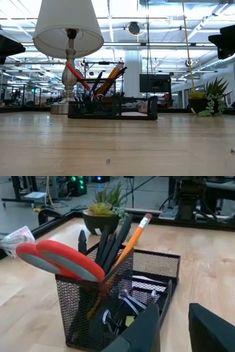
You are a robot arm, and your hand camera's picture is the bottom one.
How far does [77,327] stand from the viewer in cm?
28.5

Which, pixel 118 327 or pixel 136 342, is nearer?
pixel 136 342

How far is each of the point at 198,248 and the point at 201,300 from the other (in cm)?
22.4

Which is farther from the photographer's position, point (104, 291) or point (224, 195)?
point (224, 195)

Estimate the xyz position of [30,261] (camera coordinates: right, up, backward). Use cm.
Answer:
(-8.1, 0.2, -24.3)

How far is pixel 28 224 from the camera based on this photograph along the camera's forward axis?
3467 mm

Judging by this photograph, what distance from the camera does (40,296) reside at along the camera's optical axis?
0.40 meters

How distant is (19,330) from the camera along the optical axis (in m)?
0.33

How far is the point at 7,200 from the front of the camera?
4475 mm

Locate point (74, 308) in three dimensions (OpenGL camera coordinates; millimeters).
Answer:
(-46, -49, -272)

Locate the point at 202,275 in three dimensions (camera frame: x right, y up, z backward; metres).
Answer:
(0.164, -0.022, -0.448)

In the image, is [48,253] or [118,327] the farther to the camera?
[118,327]

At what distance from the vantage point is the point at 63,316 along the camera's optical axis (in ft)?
0.93

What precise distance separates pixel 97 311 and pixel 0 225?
140.09 inches

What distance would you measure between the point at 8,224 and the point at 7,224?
4.8cm

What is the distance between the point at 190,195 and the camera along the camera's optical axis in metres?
0.69

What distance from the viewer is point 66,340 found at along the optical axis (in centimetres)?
30.0

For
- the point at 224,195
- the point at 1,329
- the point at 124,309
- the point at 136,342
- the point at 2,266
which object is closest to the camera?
the point at 136,342

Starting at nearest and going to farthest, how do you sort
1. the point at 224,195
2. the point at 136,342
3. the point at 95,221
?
the point at 136,342, the point at 95,221, the point at 224,195

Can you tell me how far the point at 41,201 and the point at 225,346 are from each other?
14.261 ft

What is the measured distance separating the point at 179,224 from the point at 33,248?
0.56 meters

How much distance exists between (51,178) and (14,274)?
4211 millimetres

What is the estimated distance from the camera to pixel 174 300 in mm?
378
